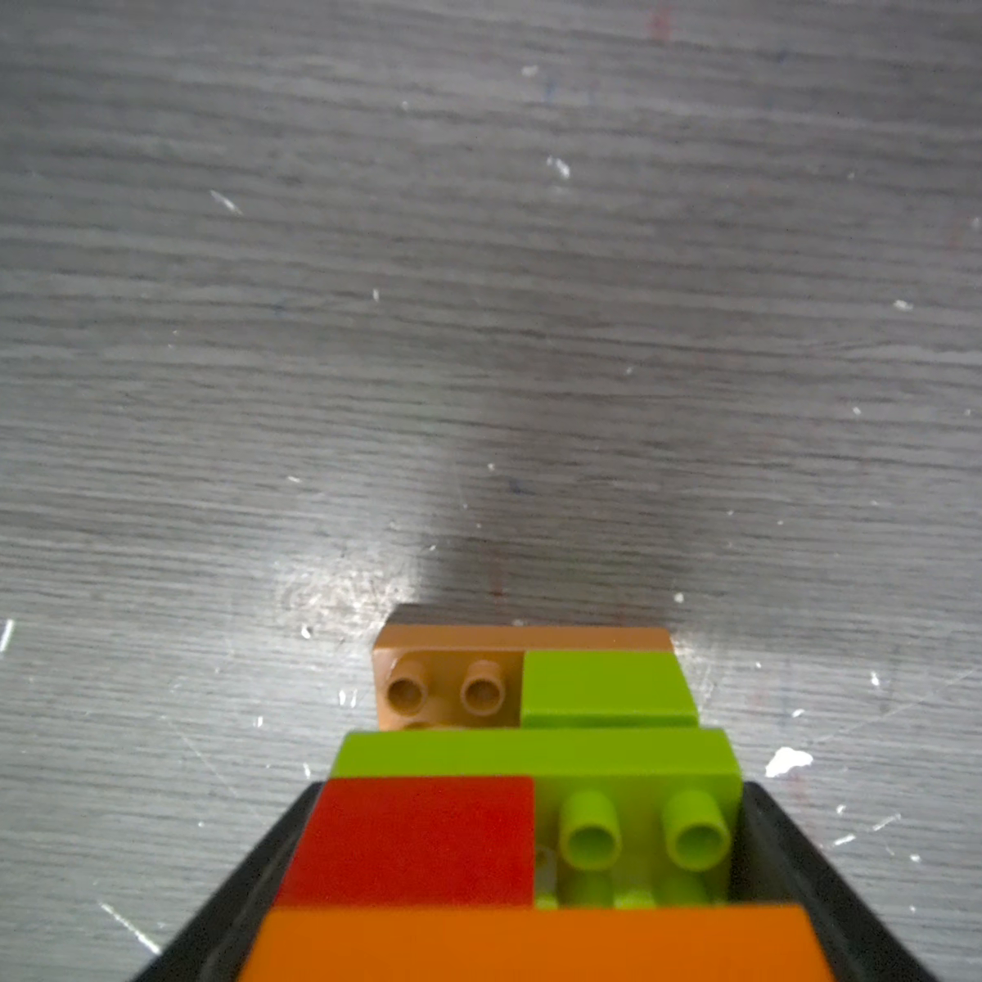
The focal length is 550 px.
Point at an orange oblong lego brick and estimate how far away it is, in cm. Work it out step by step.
Position in the image: (756, 939)
Opposite edges: (255, 943), (817, 943)
Size in the image = 817 - 255 = 562 px
Actual size ≈ 6.2 cm
Depth = focal length × actual size / size in the image = 550 × 6.2 / 562 = 6.1 cm
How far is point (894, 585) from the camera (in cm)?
11.8
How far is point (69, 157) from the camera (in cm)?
9.9
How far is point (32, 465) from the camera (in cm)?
11.5
